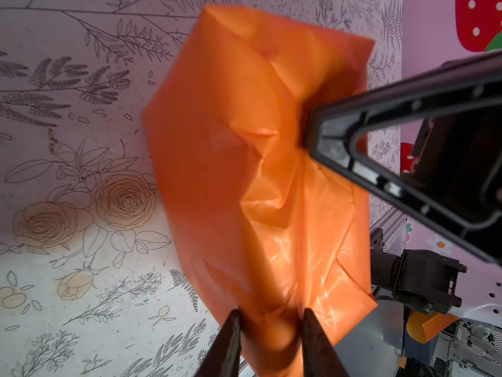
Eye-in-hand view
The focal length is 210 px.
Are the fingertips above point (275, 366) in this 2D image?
yes

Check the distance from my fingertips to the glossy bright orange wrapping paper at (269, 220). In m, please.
0.049

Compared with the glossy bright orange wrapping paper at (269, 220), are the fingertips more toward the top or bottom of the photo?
bottom

